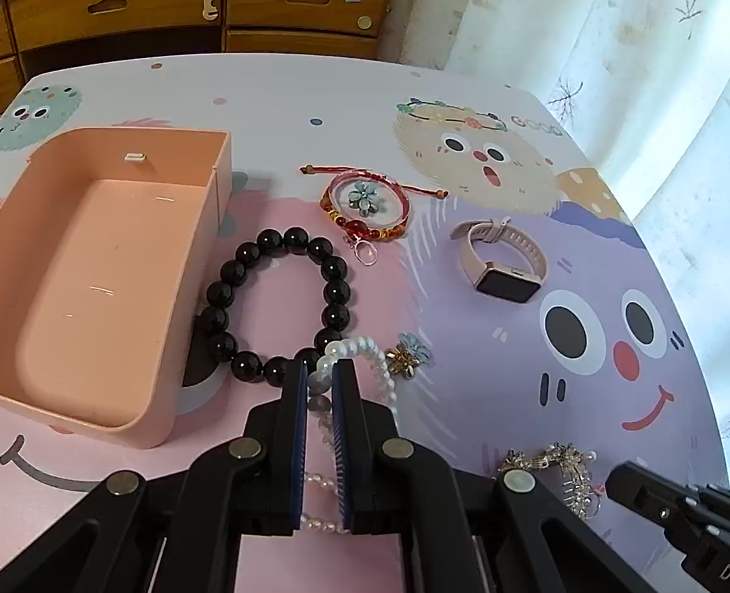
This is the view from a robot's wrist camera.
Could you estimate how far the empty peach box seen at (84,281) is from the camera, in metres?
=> 0.186 metres
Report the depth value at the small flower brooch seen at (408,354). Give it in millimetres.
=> 213 millimetres
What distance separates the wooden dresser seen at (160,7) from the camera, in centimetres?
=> 54.1 centimetres
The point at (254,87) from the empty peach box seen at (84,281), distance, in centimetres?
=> 24.4 centimetres
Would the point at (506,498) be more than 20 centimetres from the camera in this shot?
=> no
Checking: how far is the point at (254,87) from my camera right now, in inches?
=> 12.8 inches
